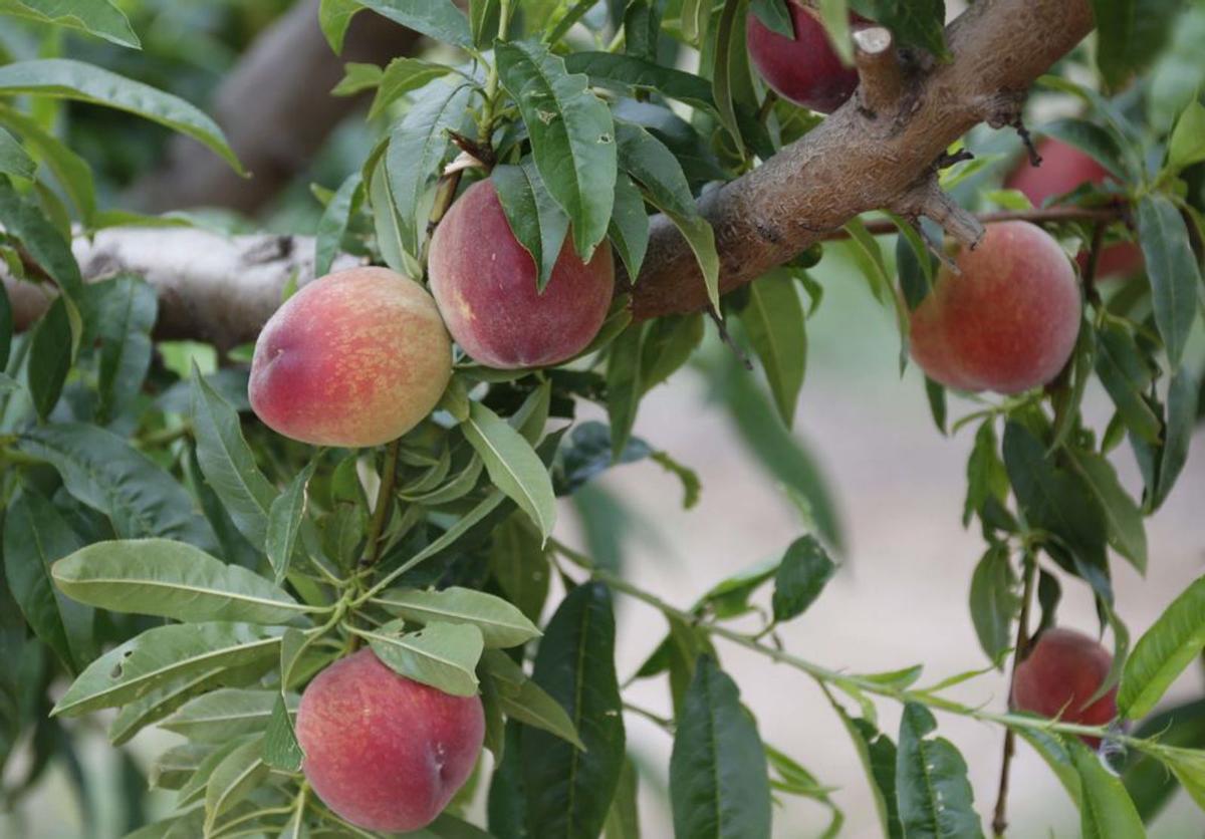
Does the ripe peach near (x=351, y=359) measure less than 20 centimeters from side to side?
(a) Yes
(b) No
a

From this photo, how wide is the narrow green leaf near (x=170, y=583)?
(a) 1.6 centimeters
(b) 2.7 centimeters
b

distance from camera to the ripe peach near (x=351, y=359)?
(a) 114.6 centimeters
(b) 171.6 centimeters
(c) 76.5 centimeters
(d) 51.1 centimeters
c

